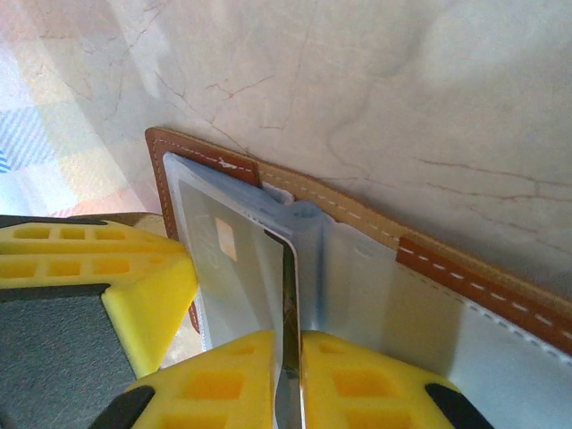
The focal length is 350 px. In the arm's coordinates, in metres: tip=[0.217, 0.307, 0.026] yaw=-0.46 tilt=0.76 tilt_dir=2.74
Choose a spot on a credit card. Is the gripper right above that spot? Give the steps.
Credit card: pixel (237, 268)
Going straight down, the gripper lands at: (287, 348)
Error right in the picture ≈ -0.023 m
Error up in the picture ≈ 0.013 m
Picture right, in the arm's axes = (cos(yaw), sin(yaw)) = (cos(-0.46), sin(-0.46)) = (0.896, -0.444)
Picture up, in the arm's axes = (-sin(yaw), cos(yaw)) = (0.444, 0.896)
Move = error right · picture right + error up · picture up = -0.023 · (0.896, -0.444) + 0.013 · (0.444, 0.896) = (-0.015, 0.022) m
Goal = tip + move = (0.217, 0.307) + (-0.015, 0.022) = (0.202, 0.329) m
Distance to move = √((-0.015)² + 0.022²) = 0.027 m
Lined up (within 0.02 m)? 0.027 ≥ 0.02, so no
